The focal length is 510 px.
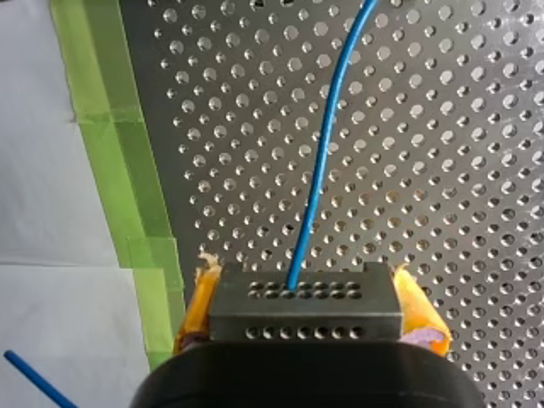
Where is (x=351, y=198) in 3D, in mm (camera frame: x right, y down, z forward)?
(58, -4, 376)

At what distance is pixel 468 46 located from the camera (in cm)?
33.0

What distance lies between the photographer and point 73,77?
379mm

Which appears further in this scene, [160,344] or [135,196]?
[160,344]

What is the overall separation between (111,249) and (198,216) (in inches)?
3.18

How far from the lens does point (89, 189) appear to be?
407 millimetres

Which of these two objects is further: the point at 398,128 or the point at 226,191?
the point at 226,191

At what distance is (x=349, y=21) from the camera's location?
0.336 m

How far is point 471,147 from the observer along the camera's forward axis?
350 mm

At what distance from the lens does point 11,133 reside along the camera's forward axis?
1.321 feet

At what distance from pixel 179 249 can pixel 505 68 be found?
0.271 metres

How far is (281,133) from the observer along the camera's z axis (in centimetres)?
36.8

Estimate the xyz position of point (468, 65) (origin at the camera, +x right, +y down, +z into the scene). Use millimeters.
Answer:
(129, -91, 333)

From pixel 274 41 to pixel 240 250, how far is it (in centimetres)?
15.9

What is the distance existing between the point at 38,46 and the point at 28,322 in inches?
9.50

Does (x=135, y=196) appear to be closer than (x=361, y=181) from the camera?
No

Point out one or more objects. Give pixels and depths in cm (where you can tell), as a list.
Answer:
- blue cable (320,153)
- grey connector (308,322)
- perforated tabletop (487,170): 35.4 cm

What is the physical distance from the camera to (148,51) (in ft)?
1.193
